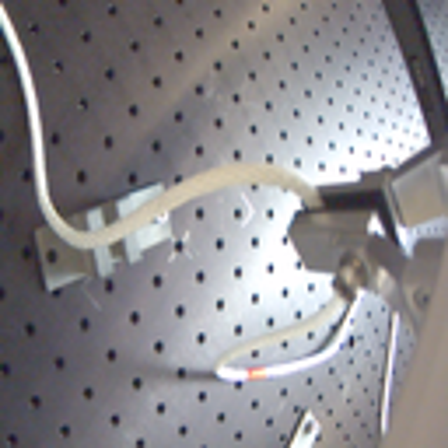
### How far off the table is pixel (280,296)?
It's 0.0 inches up.

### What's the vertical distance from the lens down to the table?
The camera is at 9.1 inches.

